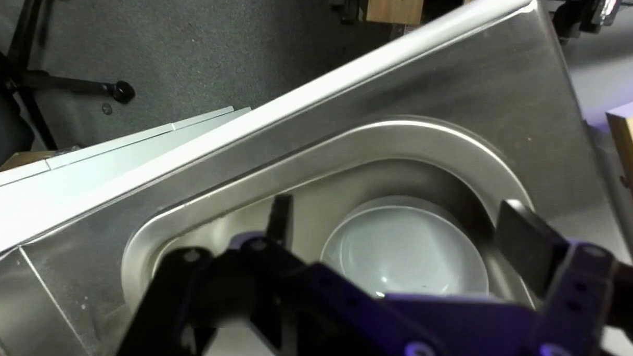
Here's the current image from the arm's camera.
Which one is farther, camera-wise: the point at column 393, row 34 or the point at column 333, row 296? the point at column 393, row 34
I'm trying to figure out if the point at column 453, row 119 or the point at column 146, row 77 is closer to the camera. Which? the point at column 453, row 119
Depth estimate for the point at column 519, row 153, please. 278 mm
